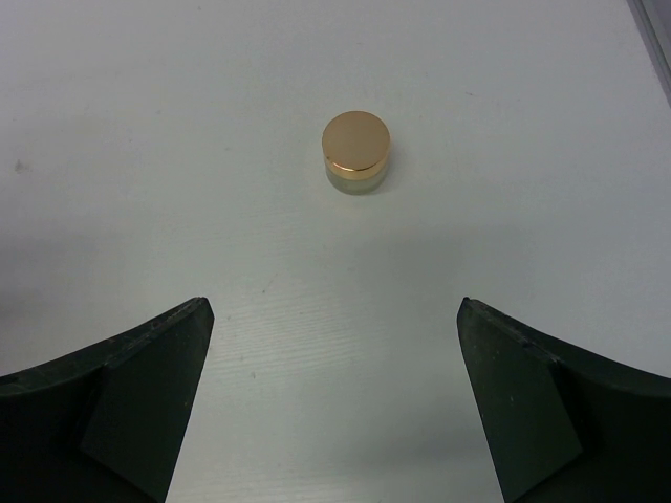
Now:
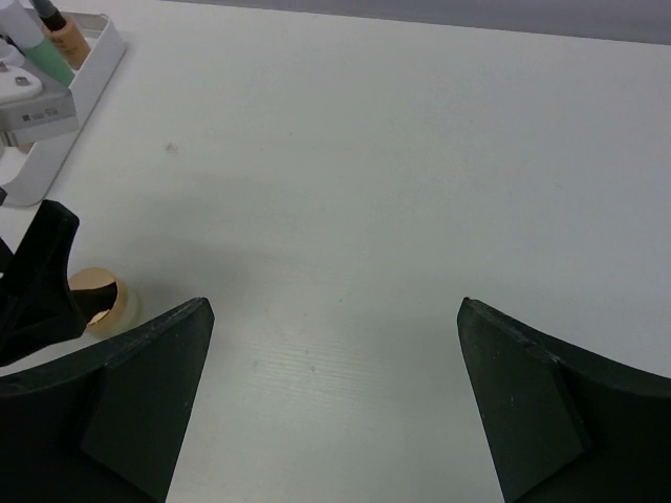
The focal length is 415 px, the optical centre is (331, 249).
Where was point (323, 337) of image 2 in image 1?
[255, 338]
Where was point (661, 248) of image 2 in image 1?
[588, 137]
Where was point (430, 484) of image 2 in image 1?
[405, 459]
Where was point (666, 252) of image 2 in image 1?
[594, 139]
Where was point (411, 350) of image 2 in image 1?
[353, 324]
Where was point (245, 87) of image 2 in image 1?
[91, 68]
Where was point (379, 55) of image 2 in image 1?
out of view
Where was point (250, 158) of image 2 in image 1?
[119, 155]
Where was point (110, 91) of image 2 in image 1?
out of view
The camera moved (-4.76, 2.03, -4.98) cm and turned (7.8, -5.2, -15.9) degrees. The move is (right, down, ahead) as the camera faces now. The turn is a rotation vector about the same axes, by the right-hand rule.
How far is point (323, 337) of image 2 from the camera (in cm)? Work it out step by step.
Same point in image 1: (255, 338)
Lens distortion: small
Without the rotation = (255, 338) rotated by (-7.8, 5.2, 15.9) degrees = (261, 377)
Shift in x = 261 - 323 = -62 px
Pixels from centre = 261 - 331 = -70 px
Depth = (focal length · move right - pixels from centre · move ahead) / shift = (415 · (-4.76) - (-70) · (-4.98)) / (-62) = (-1975.4 - 348.6) / (-62) = -2324 / (-62) = 37.5 cm
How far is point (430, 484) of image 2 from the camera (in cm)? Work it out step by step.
Same point in image 1: (405, 459)
Lens distortion: small
Without the rotation = (405, 459) rotated by (-7.8, 5.2, 15.9) degrees = (377, 559)
Shift in y = 559 - 484 = 75 px
Pixels from centre = 559 - 249 = 310 px
Depth = (focal length · move down - pixels from centre · move ahead) / shift = (415 · 2.03 - 310 · (-4.98)) / 75 = (842.45 - (-1543.8)) / 75 = 2386.25 / 75 = 31.8 cm
